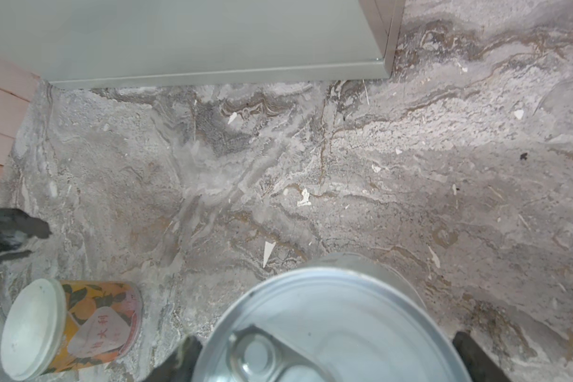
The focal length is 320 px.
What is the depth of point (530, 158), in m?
0.188
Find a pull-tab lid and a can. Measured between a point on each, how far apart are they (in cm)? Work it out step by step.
Pull-tab lid: pixel (331, 372), depth ≈ 8.0 cm
Can: pixel (71, 327), depth ≈ 23.8 cm
Gap in the image plane ≈ 20.1 cm
Depth gap = 23.8 - 8.0 = 15.8 cm
Total distance = √(gap in the image plane² + depth gap²) = √(20.1² + 15.8²) = 25.6 cm
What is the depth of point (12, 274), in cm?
41.1
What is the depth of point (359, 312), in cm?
8.0
